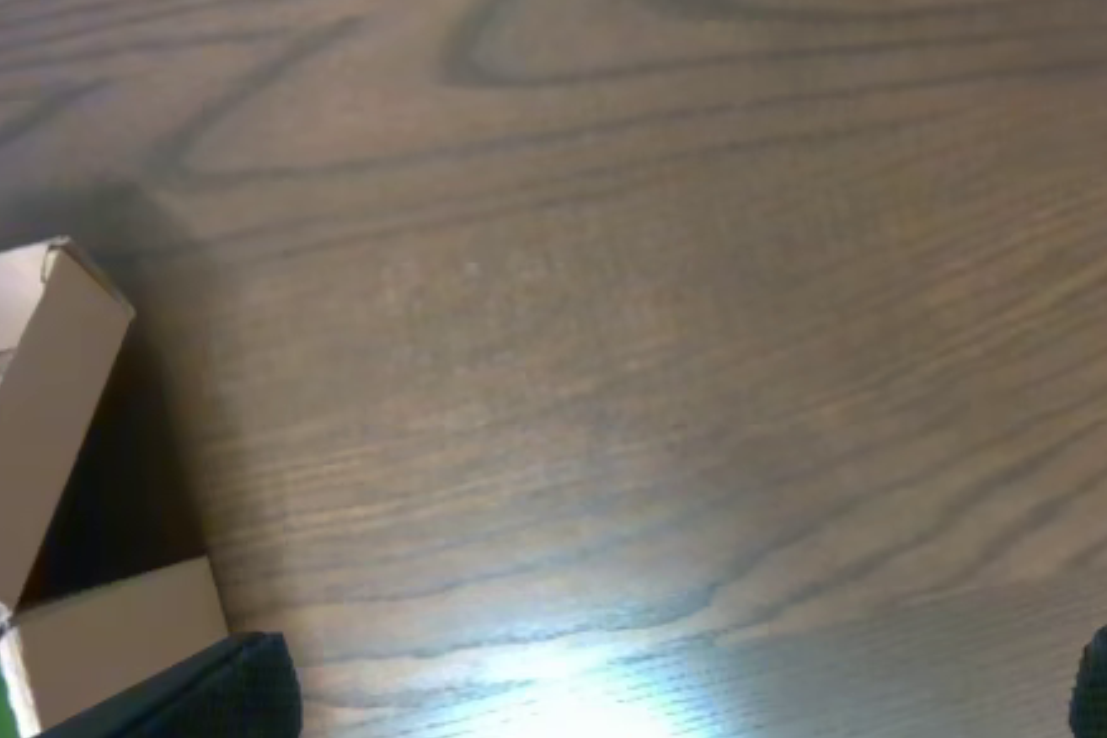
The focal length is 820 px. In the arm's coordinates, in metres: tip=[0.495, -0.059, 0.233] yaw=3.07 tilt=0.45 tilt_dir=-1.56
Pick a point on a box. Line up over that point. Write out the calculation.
Box: pixel (11, 648)
Going straight down, the gripper lands at: (705, 486)
Gap right in the picture ≈ -0.210 m
Gap up in the picture ≈ -0.041 m
Picture right, in the arm's axes = (cos(yaw), sin(yaw)) = (cos(3.07), sin(3.07)) = (-0.997, 0.072)
Picture up, in the arm's axes = (-sin(yaw), cos(yaw)) = (-0.072, -0.997)
Move = gap right × picture right + gap up × picture up = -0.210 × (-0.997, 0.072) + (-0.041) × (-0.072, -0.997) = (0.212, 0.026) m
Goal = tip + move = (0.495, -0.059) + (0.212, 0.026) = (0.707, -0.033) m
Length of the move = √(0.212² + 0.026²) = 0.214 m
Lined up before the move (within 0.02 m)? 0.214 ≥ 0.02, so no
